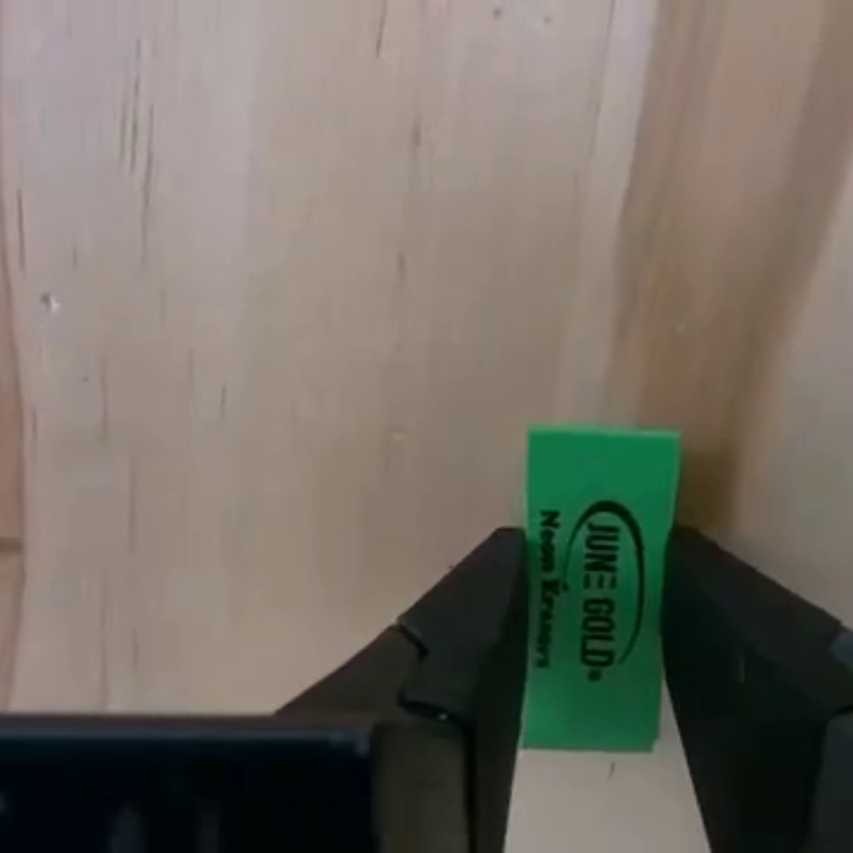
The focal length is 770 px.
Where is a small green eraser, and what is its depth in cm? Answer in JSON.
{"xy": [605, 472], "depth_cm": 9.2}
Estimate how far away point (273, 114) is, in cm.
9.1
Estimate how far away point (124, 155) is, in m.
0.092
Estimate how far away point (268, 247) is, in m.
0.094
